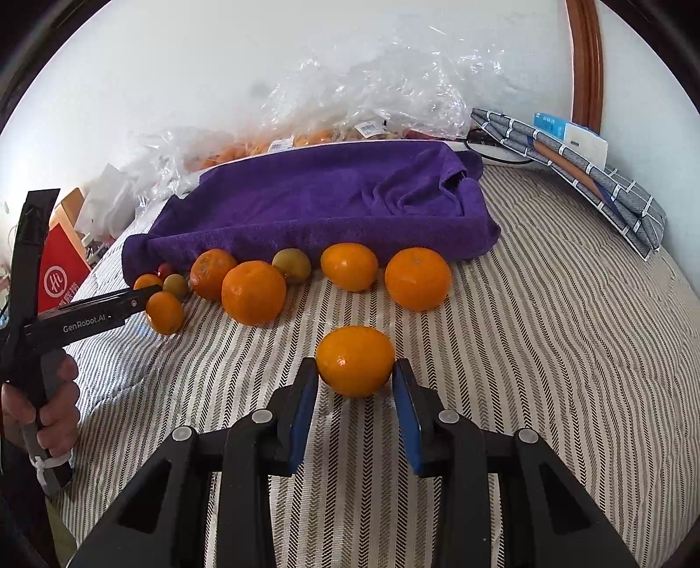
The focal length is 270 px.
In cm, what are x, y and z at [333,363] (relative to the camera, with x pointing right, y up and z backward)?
(-0.9, -2.7, -10.9)

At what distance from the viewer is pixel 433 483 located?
0.095 metres

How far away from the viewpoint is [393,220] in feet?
0.563

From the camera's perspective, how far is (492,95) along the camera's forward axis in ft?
0.801

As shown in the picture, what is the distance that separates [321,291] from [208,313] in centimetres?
9.2

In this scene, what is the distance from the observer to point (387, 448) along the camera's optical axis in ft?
0.361

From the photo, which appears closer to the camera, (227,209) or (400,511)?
(400,511)

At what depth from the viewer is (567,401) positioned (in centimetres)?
10.6

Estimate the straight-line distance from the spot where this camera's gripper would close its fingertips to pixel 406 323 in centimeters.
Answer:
4.7

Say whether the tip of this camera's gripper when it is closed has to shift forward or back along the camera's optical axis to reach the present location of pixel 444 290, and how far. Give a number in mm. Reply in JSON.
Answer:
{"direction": "forward", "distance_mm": 22}

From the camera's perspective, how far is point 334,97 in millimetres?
387

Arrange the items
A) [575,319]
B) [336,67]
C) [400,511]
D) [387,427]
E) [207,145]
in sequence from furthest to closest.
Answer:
[207,145] > [336,67] > [575,319] > [387,427] > [400,511]

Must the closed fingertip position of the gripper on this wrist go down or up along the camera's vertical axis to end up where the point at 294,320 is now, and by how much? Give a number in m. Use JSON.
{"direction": "up", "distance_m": 0.021}

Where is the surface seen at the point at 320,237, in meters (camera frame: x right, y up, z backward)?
(-0.024, 0.041, -0.185)

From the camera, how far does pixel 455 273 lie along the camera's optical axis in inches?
7.21

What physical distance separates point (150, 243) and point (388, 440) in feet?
0.899

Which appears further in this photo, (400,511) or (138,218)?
(138,218)

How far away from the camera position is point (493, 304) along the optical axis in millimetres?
159

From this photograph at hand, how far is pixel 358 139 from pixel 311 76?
18.7cm

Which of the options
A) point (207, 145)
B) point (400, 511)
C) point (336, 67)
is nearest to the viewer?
point (400, 511)

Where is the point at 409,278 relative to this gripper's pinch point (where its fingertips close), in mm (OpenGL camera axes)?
(30, 47, -21)

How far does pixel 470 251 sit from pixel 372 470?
15.1 cm

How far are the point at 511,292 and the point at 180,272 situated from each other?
290 millimetres

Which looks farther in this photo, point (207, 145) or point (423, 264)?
point (207, 145)

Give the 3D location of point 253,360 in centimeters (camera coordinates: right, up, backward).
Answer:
(-6.2, -3.9, -15.3)

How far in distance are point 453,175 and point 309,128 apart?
0.306 m

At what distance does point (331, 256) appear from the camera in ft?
0.568
